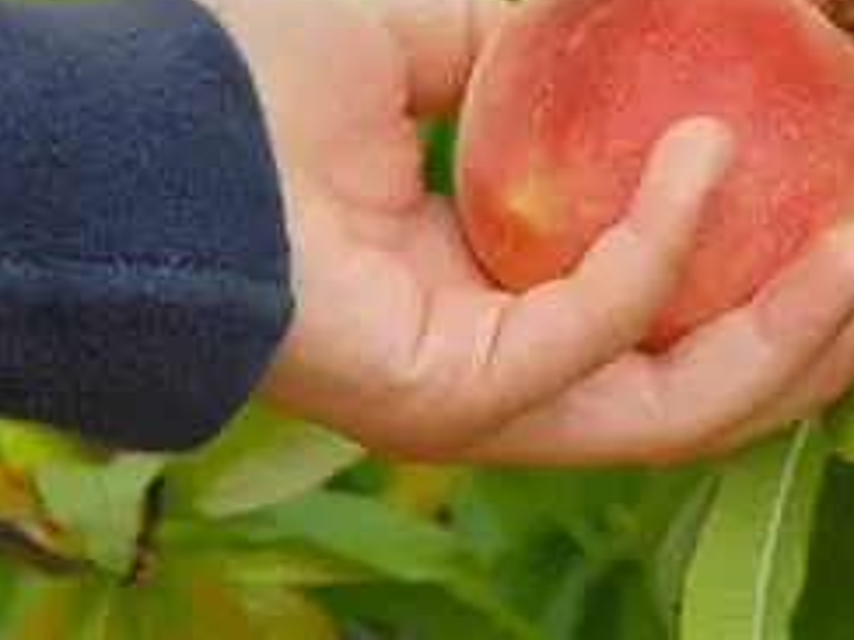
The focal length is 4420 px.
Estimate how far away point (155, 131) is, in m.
0.761
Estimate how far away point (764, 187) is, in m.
0.775
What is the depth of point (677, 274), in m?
0.768
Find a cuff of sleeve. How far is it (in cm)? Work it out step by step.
Pixel: (92, 222)
Opposite edges: (85, 1), (99, 438)
Size in the image = sqrt((99 - 85)**2 + (438 - 1)**2) = 437 px
True size ~ 7.5 cm
Distance from the camera = focal length * true size / size in the image = 4420 * 7.5 / 437 = 75.9 cm
